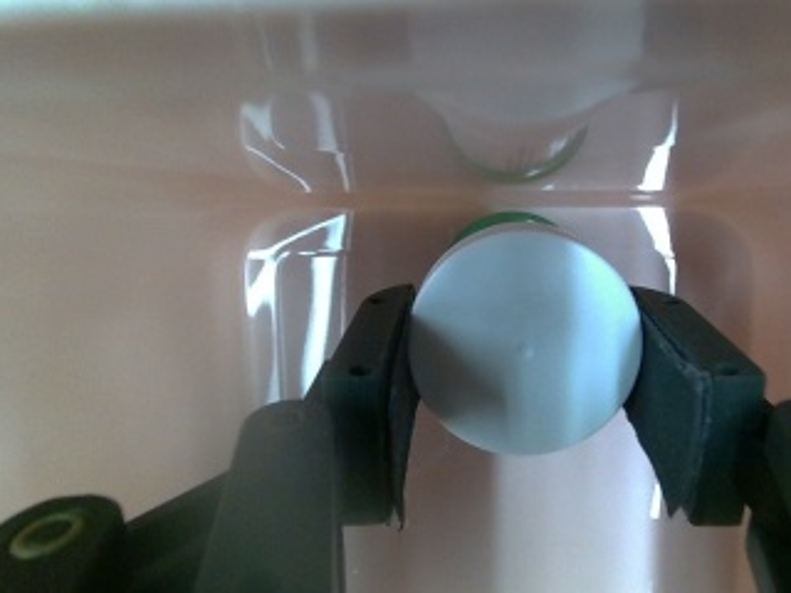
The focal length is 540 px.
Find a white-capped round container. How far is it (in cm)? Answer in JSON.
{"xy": [527, 359], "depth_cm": 8.6}
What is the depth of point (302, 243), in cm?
15.9
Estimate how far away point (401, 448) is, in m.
0.082
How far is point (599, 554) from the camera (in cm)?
16.2
